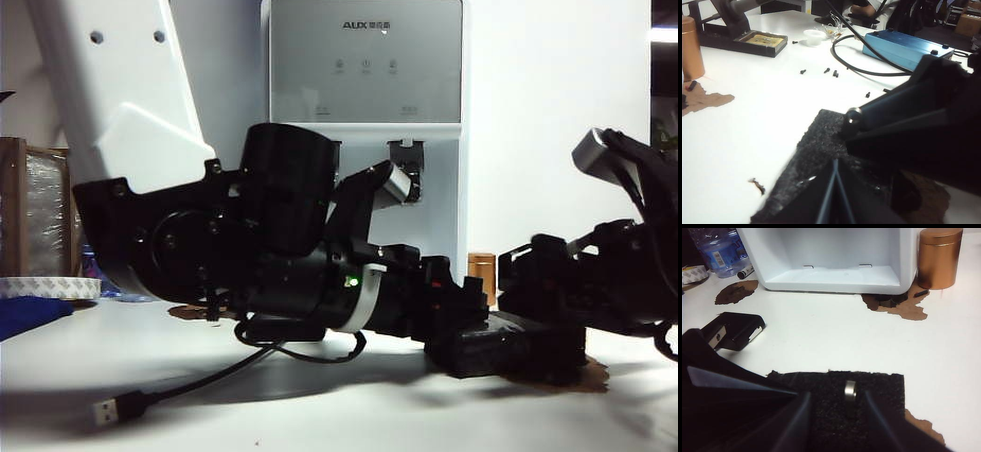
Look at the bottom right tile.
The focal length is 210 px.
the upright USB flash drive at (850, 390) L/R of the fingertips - Right.
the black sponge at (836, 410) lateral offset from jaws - Right: 10 millimetres.
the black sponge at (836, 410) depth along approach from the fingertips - 25 millimetres.
